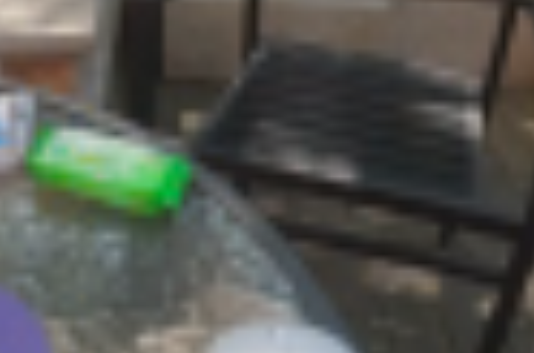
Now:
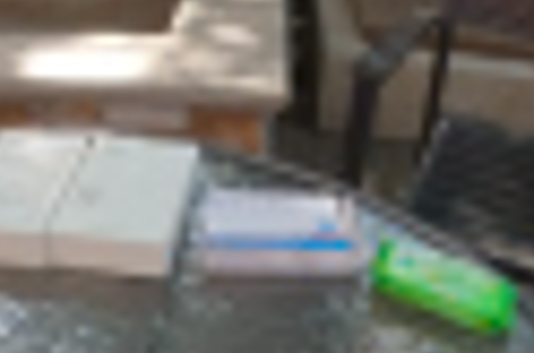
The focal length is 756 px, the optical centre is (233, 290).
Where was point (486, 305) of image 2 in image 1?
[145, 183]
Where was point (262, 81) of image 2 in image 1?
[73, 26]
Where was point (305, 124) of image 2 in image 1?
[153, 75]
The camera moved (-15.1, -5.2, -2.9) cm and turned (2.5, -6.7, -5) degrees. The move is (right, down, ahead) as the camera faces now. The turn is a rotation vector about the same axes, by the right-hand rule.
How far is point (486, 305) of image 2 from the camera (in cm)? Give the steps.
In image 1: (145, 183)
Lens distortion: too large to triangulate
Depth ≈ 44.3 cm
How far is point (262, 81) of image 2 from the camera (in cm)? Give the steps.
In image 1: (73, 26)
Lens distortion: too large to triangulate
Depth ≈ 130.7 cm
